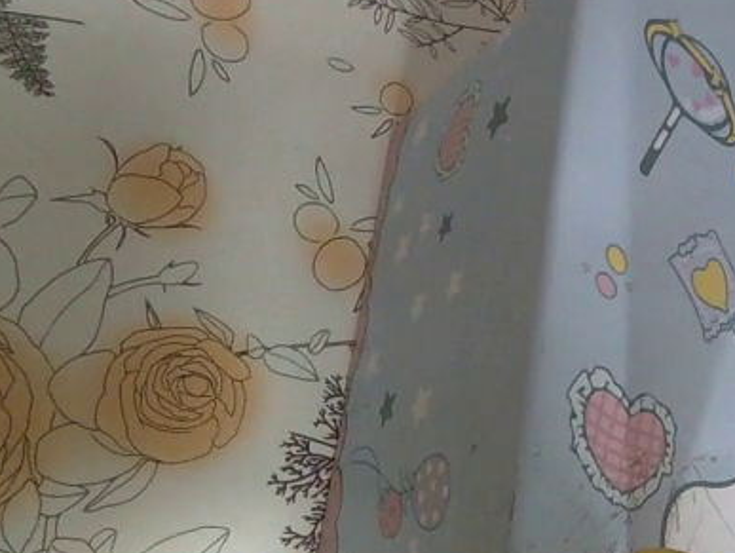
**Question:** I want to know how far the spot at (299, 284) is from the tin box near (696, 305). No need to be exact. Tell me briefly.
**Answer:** Estimated: 8 centimeters.

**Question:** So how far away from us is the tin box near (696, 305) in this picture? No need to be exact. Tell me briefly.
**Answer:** Maybe 10 centimeters.

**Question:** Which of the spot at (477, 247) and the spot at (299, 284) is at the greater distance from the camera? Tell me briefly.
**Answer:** The spot at (299, 284), by depth.

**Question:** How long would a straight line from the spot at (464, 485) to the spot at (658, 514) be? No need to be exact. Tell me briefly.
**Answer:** Straight line: 3 centimeters.

